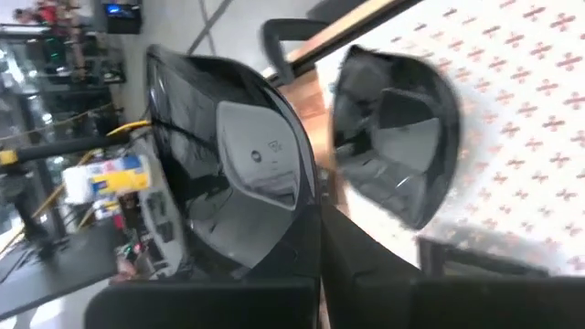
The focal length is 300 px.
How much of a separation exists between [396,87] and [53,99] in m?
6.17

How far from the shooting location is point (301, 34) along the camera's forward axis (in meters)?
0.47

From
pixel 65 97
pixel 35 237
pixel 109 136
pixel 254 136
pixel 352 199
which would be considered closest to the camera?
pixel 254 136

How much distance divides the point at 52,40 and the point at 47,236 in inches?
192.12

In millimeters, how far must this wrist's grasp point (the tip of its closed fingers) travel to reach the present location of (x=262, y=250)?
41

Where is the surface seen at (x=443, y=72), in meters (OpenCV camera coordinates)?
(0.080, -0.049, 0.154)

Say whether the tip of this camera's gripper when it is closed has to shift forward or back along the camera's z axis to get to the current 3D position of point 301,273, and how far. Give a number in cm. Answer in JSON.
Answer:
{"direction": "back", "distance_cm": 5.0}

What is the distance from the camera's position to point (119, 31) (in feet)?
13.76

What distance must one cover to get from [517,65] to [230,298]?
0.15m

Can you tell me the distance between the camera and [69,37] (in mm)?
4423

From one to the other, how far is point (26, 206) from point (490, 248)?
114.2 centimetres

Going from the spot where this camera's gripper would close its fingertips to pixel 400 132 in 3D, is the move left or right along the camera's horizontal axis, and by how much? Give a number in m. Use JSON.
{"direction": "right", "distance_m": 0.050}

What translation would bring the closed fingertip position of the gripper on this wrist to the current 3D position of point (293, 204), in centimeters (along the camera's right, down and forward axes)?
(-0.9, -0.2, 1.6)

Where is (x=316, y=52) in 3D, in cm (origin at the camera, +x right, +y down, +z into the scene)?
(3.7, -15.9, 41.3)

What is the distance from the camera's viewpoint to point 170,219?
0.82m

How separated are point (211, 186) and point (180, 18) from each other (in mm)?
3511

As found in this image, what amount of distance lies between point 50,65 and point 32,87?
1.501ft

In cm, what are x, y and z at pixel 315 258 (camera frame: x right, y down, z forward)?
(0.6, 2.0, 6.6)

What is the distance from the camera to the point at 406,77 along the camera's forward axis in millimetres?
154

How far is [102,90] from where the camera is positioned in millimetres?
5575

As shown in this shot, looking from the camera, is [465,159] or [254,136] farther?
[465,159]

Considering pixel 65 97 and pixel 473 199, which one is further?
pixel 65 97

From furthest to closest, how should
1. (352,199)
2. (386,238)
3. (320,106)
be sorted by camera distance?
1. (320,106)
2. (352,199)
3. (386,238)

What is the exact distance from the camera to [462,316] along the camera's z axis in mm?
36

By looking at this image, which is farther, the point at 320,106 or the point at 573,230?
the point at 320,106

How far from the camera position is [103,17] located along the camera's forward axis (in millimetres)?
4024

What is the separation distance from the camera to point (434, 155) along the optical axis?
0.15m
